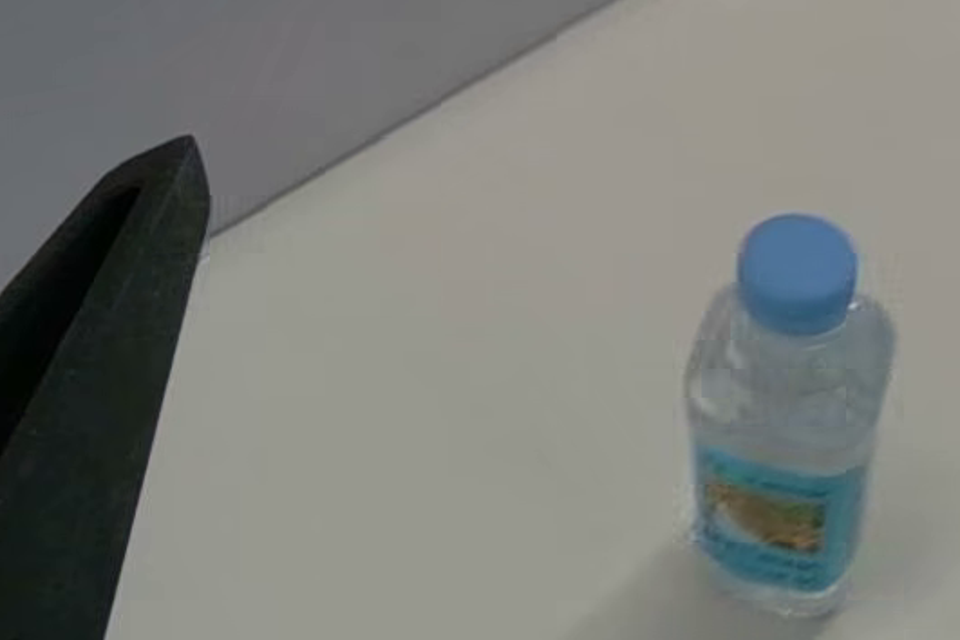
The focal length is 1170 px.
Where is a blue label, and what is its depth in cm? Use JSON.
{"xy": [778, 519], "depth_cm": 37.7}
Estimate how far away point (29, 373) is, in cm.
8.9
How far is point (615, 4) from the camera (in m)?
0.680
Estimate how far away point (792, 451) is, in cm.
34.5
